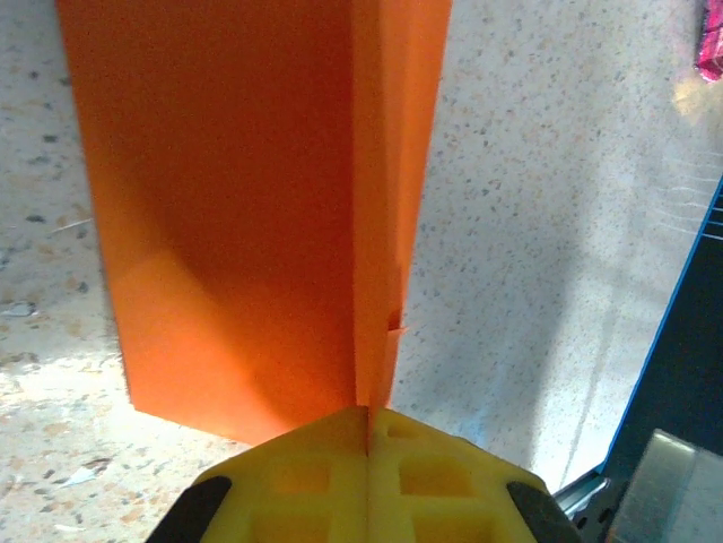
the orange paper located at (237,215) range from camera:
10.4 cm
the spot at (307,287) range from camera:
12.1 cm
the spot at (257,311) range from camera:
11.6 cm
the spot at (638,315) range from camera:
45.4 cm
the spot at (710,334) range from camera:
57.5 cm
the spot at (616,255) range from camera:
33.9 cm
